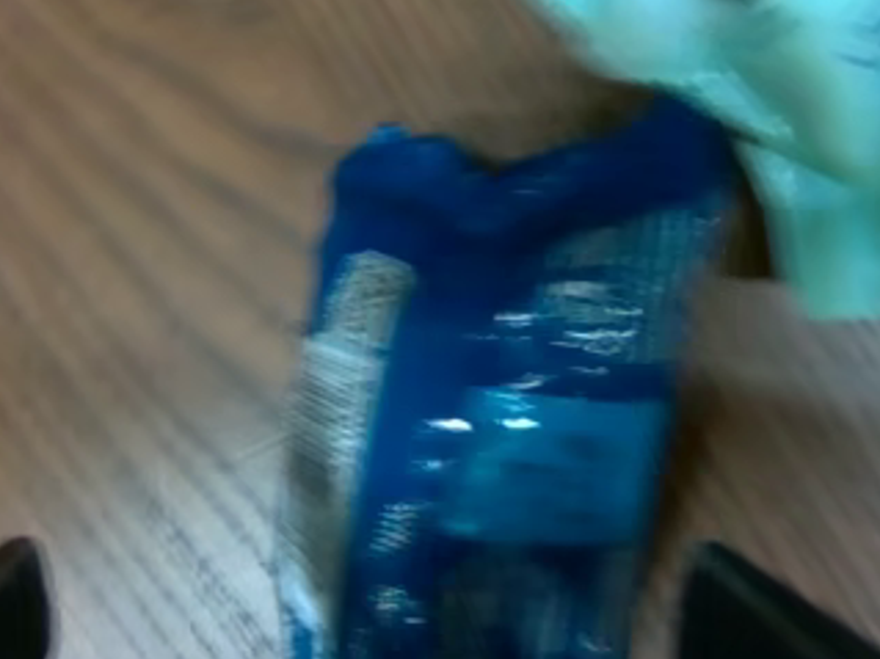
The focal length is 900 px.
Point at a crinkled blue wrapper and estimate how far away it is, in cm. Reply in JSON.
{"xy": [481, 412], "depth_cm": 10.4}
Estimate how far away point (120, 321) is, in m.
0.161
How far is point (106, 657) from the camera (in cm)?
16.6
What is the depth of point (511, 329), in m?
0.104
